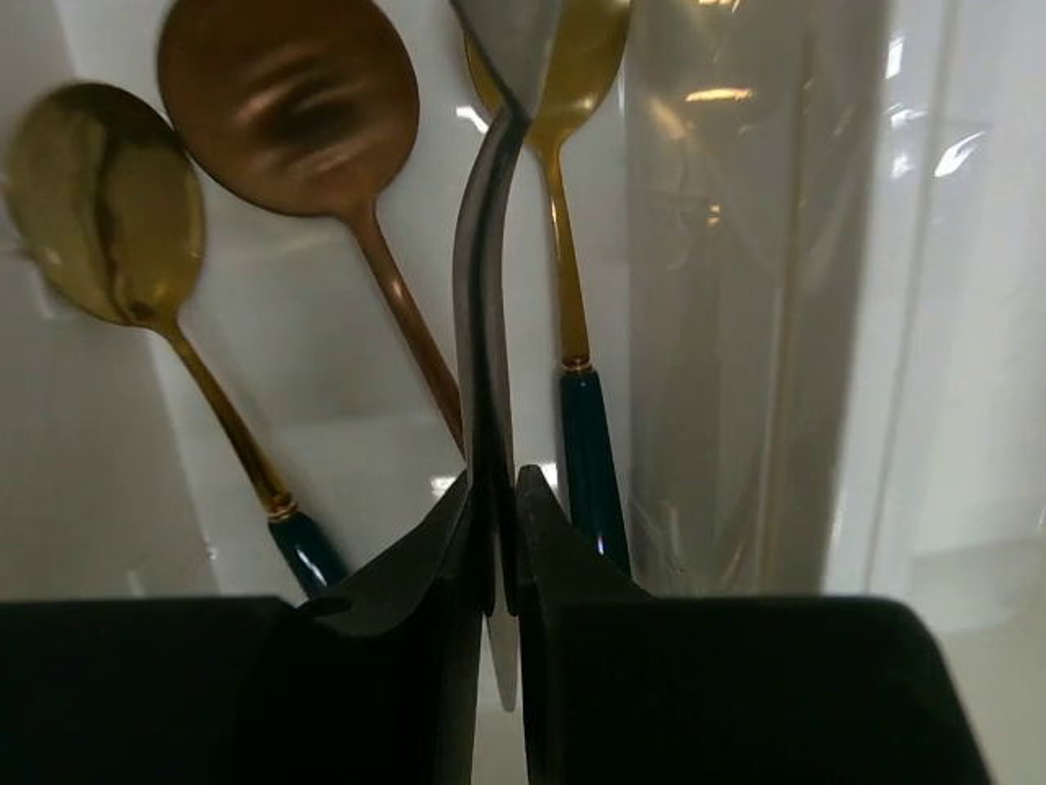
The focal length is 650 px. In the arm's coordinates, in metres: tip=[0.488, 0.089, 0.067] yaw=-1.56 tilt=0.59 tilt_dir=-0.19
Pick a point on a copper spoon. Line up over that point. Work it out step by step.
Copper spoon: at (295, 98)
Going straight down, the gripper lands at: (503, 480)
Offset right in the picture ≈ -0.039 m
Offset up in the picture ≈ 0.081 m
Picture right, in the arm's axes = (cos(yaw), sin(yaw)) = (cos(-1.56), sin(-1.56)) = (0.011, -1.000)
Picture up, in the arm's axes = (-sin(yaw), cos(yaw)) = (1.000, 0.011)
Move = offset right × picture right + offset up × picture up = -0.039 × (0.011, -1.000) + 0.081 × (1.000, 0.011) = (0.081, 0.040) m
New position = tip + move = (0.488, 0.089) + (0.081, 0.040) = (0.569, 0.129) m
Distance to move = √(0.081² + 0.040²) = 0.090 m
Lined up to begin with (within 0.02 m)? 0.090 ≥ 0.02, so no
